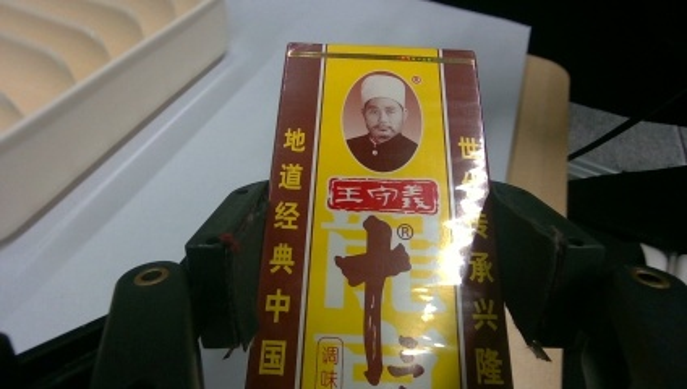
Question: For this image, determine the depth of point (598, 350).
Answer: Maybe 2.2 in.

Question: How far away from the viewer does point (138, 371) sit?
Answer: Approximately 1.8 in.

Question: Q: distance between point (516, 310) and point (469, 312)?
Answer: 0.4 in or so.

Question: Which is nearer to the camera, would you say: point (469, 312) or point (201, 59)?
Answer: Point (469, 312) sits closer.

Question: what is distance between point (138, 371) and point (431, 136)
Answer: The distance is about 3.0 in.

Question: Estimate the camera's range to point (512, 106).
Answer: It's roughly 10.6 in from the lens.

